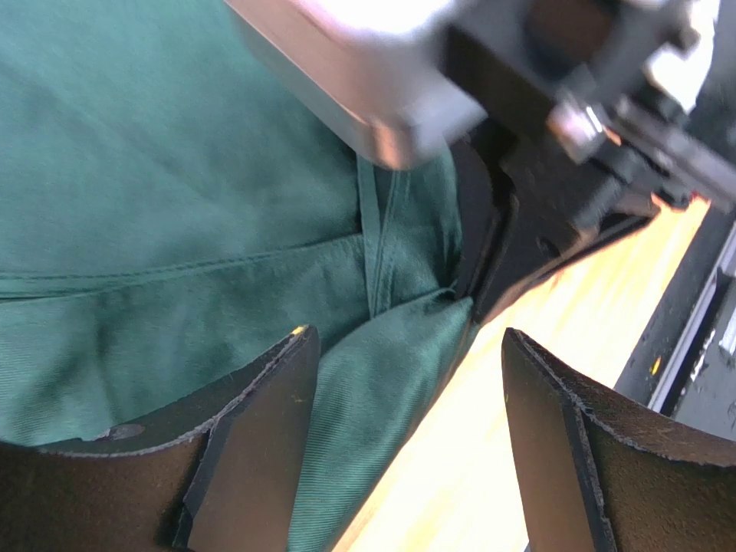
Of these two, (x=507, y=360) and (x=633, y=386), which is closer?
(x=507, y=360)

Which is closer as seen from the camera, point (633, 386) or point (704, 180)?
point (704, 180)

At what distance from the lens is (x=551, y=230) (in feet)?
0.397

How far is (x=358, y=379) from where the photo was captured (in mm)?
169

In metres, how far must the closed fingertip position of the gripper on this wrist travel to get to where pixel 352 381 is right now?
0.030

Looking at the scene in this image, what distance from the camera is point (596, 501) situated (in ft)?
0.233

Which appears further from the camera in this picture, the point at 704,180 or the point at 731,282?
the point at 731,282

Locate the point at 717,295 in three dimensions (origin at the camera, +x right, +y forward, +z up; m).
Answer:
(0.224, 0.297, -0.012)

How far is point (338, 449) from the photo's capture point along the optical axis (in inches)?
6.26

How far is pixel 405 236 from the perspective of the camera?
0.724 ft

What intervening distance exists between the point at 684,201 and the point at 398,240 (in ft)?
0.372

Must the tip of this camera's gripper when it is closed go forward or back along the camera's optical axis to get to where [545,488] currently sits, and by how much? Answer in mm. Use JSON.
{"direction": "back", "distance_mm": 50}

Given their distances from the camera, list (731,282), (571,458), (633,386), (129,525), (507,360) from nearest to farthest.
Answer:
(129,525), (571,458), (507,360), (633,386), (731,282)

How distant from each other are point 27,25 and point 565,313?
25.8 cm

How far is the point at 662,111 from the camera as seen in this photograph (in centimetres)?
8.6

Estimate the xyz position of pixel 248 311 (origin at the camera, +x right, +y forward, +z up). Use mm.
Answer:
(-45, 193, -14)

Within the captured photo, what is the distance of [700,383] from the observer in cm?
26.4

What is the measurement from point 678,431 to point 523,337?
6.0 cm

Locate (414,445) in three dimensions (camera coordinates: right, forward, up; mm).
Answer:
(19, 201, -69)

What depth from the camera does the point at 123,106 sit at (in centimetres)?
19.9

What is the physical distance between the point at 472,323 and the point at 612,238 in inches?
2.47

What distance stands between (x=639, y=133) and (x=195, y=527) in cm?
9.8

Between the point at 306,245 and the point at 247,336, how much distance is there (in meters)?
0.044

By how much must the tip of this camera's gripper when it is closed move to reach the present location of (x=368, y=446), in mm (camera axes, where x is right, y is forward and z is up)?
(-12, 12, -35)

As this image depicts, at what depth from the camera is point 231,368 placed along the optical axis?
0.185 meters

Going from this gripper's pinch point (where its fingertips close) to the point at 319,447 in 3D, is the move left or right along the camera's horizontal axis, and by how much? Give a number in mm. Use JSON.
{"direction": "left", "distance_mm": 28}

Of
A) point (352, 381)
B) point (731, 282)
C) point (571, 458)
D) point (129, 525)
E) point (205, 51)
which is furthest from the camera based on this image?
point (731, 282)
